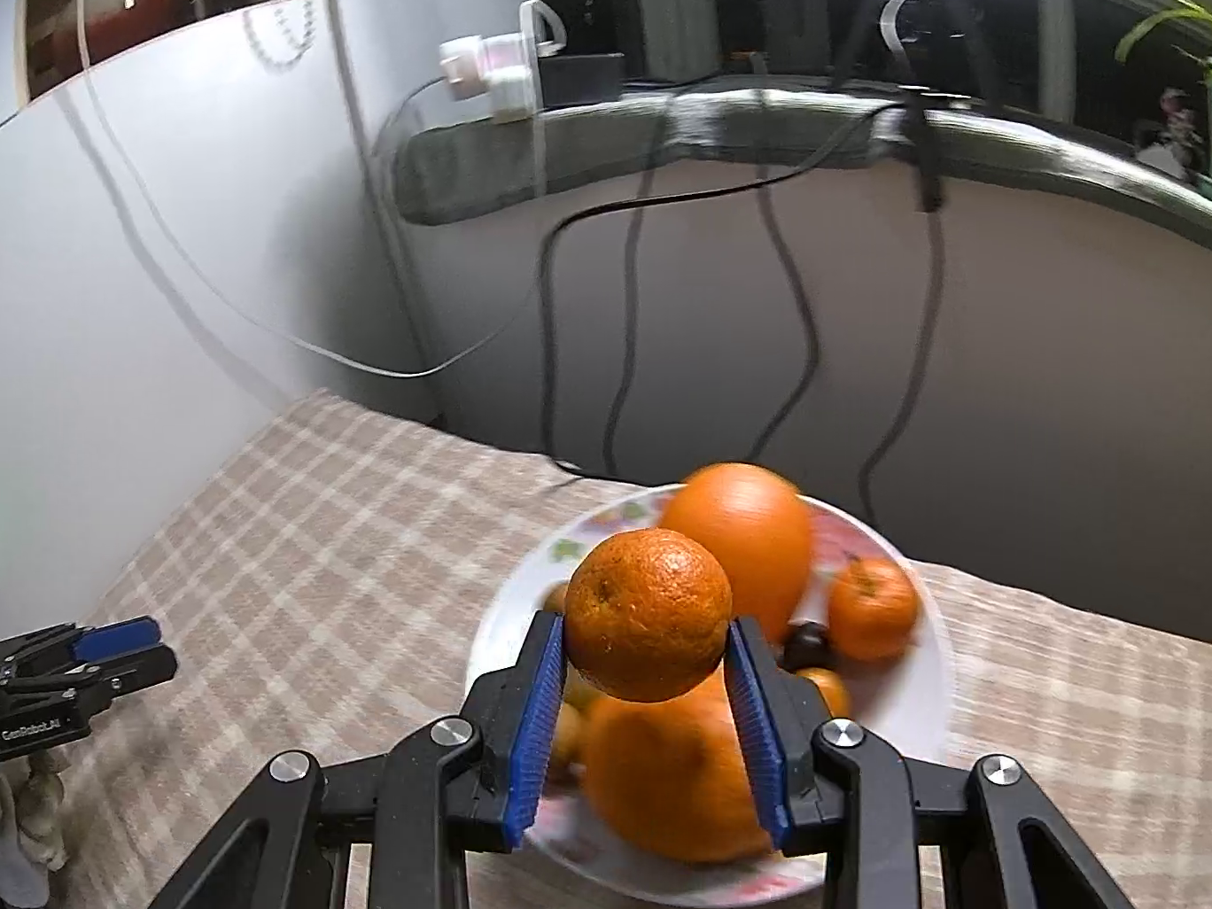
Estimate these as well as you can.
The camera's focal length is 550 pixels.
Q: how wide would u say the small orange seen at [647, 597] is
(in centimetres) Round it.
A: About 4 centimeters.
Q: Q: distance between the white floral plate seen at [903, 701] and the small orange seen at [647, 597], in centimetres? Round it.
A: About 12 centimeters.
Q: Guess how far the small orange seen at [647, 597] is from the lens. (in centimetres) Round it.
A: About 11 centimeters.
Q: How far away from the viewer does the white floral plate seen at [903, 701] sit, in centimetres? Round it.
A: About 17 centimeters.
